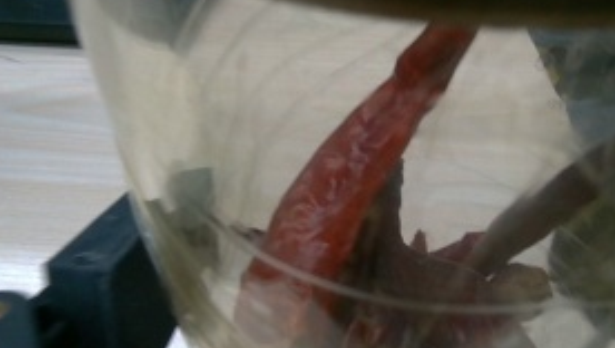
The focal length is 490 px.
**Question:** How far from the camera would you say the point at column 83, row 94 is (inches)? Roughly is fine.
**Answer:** 11 inches

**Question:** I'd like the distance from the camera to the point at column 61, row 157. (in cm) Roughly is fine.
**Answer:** 24 centimeters

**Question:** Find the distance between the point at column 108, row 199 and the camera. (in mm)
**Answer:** 216 millimeters

